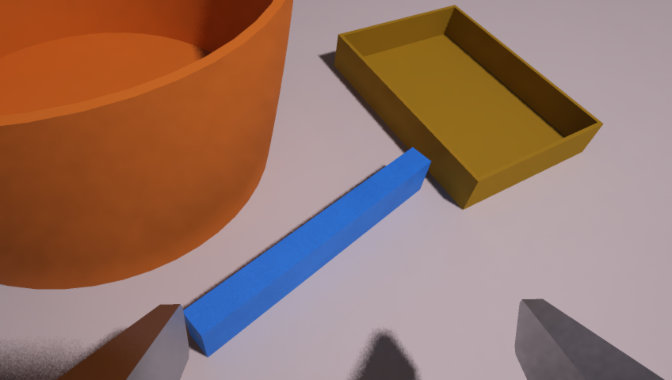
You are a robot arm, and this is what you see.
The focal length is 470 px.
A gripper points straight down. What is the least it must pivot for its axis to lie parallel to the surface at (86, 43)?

90°

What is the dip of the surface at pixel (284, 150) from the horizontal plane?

0°

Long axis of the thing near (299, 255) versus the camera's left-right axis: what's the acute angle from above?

44°

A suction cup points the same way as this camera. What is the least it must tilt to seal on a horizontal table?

39°

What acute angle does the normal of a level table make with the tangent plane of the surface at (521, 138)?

90°

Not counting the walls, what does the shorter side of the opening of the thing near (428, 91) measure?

7.1 cm

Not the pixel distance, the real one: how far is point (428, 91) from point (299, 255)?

12.2 cm

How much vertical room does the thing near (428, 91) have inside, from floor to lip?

1.6 cm

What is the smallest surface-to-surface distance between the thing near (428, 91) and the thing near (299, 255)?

0.9 cm

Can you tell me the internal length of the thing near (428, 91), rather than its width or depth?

9.8 cm

